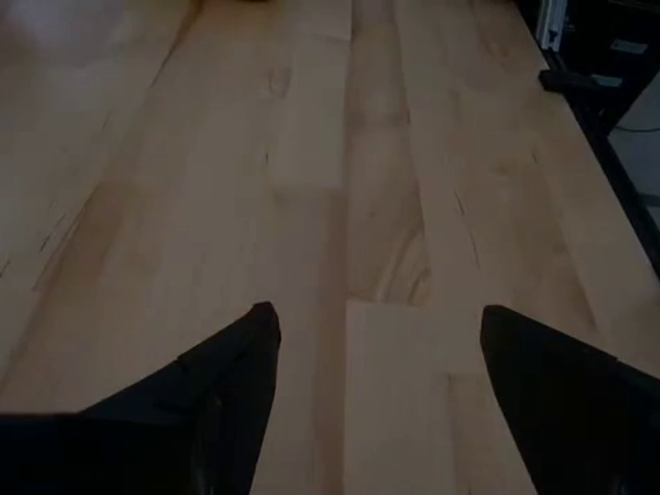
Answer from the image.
What depth does the camera see point (252, 402) at? In cm, please. 8.3 cm.
Depth estimate for point (538, 425), please. In cm, please. 8.1 cm.
Which is further into the scene, point (285, 355) or point (248, 156)? Point (248, 156).
Estimate the camera's range to point (601, 465). In cm, please. 6.4 cm.
What distance is point (286, 473) from the camera at? In cm, please. 16.8 cm.
